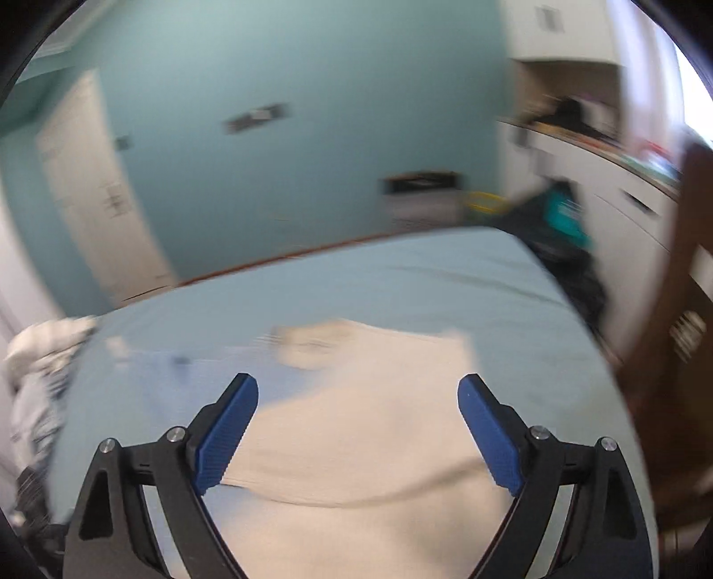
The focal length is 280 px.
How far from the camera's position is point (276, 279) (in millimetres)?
639

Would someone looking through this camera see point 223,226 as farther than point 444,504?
Yes

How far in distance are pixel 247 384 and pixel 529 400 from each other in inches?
13.53

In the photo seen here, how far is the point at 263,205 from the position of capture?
1.335 metres

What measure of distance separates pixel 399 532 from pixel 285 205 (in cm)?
142.2

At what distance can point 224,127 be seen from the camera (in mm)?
1036

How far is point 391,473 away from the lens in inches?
10.40

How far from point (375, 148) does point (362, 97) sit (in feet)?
0.873

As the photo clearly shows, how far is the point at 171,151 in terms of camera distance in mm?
1062

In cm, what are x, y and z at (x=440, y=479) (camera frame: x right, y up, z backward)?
(9.0, -19.3, -24.5)

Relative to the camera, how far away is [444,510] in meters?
0.216

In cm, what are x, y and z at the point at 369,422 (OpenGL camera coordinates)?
(1.4, -15.1, -32.1)

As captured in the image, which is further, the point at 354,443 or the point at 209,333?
the point at 209,333

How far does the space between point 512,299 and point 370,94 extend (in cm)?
112.1

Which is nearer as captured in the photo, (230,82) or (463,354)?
(463,354)

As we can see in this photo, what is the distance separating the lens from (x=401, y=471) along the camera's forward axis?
26.3cm

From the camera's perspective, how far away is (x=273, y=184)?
1267 millimetres
